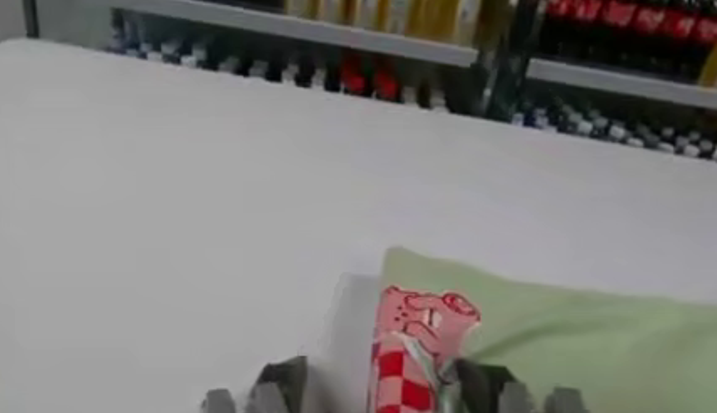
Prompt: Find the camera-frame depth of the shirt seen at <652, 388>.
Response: Roughly 25.3 cm from the viewpoint.

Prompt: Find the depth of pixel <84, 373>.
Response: Roughly 21.5 cm from the viewpoint.

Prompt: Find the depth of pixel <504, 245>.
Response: Roughly 36.3 cm from the viewpoint.

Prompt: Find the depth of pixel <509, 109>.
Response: Roughly 122.1 cm from the viewpoint.

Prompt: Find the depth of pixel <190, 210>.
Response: Roughly 33.3 cm from the viewpoint.

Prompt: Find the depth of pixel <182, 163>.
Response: Roughly 38.2 cm from the viewpoint.

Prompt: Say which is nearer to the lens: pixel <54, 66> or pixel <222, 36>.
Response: Pixel <54, 66>, I think.

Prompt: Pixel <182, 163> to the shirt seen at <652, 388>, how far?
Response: Best guess: 31.1 cm.

